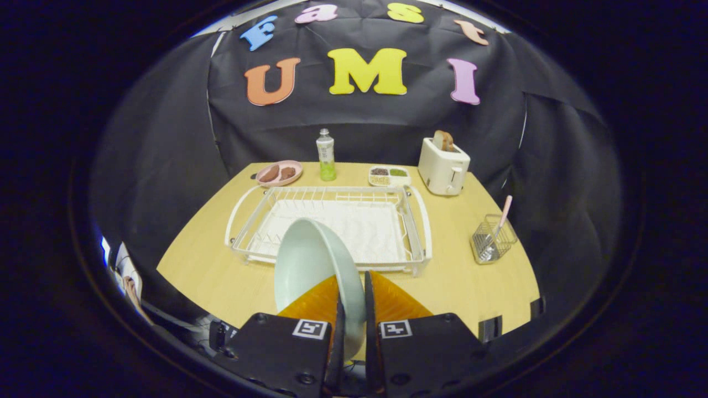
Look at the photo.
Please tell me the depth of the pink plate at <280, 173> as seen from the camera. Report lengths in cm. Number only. 75.2
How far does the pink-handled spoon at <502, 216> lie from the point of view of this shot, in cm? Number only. 32.6
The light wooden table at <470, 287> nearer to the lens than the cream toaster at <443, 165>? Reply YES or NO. YES
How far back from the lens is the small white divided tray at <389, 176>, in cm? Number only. 70.7
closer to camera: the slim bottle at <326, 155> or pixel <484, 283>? pixel <484, 283>
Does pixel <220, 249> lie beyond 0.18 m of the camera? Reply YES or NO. YES
